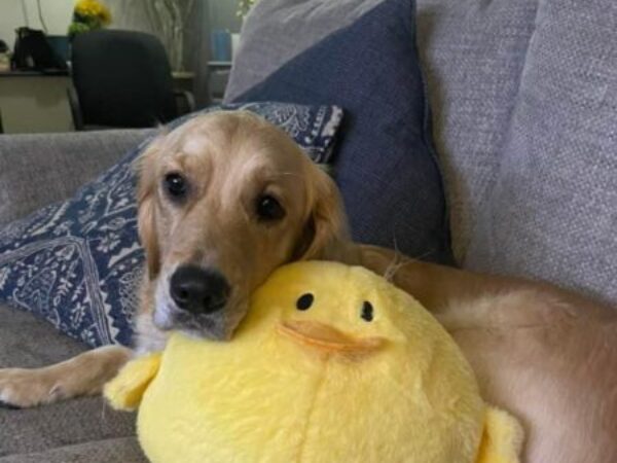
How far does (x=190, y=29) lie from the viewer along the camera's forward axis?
14.9 feet

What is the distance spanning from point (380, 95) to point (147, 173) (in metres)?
0.51

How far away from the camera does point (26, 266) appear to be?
1358mm

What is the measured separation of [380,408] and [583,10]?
75 centimetres

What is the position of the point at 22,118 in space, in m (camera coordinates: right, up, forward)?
(-1.83, 0.72, 4.34)

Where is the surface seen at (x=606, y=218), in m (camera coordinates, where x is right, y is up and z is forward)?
(0.43, 0.02, 0.98)

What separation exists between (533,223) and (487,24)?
0.43 metres

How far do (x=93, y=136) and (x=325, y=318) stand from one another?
51.8 inches

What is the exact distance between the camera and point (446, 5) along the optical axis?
141 cm

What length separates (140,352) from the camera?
3.70ft

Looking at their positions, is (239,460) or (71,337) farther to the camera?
(71,337)

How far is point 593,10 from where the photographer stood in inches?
41.1

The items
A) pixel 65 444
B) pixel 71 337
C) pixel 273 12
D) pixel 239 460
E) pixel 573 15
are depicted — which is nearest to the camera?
pixel 239 460

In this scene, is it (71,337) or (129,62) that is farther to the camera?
(129,62)

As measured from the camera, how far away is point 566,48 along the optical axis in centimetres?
107

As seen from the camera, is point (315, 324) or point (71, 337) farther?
point (71, 337)

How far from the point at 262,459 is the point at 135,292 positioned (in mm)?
696

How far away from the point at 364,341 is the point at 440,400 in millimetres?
96

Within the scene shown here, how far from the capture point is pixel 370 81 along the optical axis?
1.40 m

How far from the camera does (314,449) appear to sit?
609 mm

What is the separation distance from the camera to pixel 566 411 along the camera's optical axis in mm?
804

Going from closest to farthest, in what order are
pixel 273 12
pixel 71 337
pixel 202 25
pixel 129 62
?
pixel 71 337
pixel 273 12
pixel 129 62
pixel 202 25

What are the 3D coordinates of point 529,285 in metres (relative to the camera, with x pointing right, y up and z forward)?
(0.33, -0.08, 1.01)
